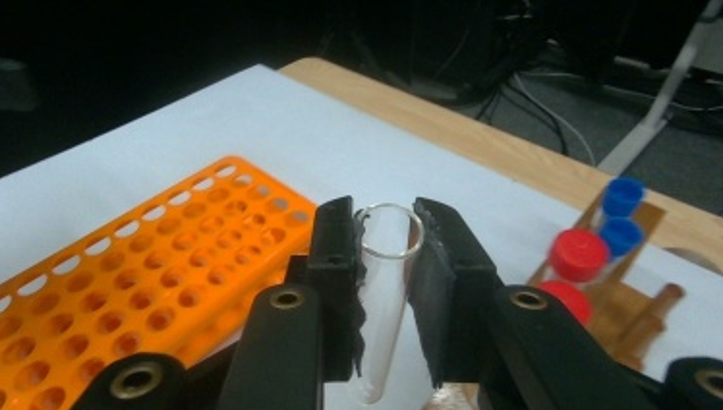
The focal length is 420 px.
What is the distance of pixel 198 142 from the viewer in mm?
468

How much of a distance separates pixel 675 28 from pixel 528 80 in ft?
1.819

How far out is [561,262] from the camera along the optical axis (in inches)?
6.87

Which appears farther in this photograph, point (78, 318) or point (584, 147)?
point (584, 147)

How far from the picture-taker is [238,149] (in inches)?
17.95

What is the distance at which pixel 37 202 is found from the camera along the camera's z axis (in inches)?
15.61

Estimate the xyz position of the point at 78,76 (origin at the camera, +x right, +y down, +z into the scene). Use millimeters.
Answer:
(-631, -287, 905)

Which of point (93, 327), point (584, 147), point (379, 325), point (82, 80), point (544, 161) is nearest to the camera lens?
point (379, 325)

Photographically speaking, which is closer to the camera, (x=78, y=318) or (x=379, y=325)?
(x=379, y=325)

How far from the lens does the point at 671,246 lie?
0.373 m

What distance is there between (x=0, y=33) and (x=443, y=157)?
871 millimetres

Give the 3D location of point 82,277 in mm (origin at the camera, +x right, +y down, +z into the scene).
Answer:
(-188, 49, 272)

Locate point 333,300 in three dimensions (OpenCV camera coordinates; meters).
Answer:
(-0.005, 0.017, 0.076)

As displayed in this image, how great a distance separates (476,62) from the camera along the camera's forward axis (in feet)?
5.194

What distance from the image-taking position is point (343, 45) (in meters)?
1.599

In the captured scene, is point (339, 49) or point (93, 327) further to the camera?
point (339, 49)

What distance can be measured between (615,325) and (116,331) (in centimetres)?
31.2

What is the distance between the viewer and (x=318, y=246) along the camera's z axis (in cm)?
8.2

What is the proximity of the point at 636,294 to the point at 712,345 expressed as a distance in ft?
0.173

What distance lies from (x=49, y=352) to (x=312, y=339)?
0.251 metres

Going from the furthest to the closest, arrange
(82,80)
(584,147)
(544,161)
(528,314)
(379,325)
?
1. (584,147)
2. (82,80)
3. (544,161)
4. (379,325)
5. (528,314)

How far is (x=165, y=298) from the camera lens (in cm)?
25.6

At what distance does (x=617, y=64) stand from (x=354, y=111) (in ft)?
6.145
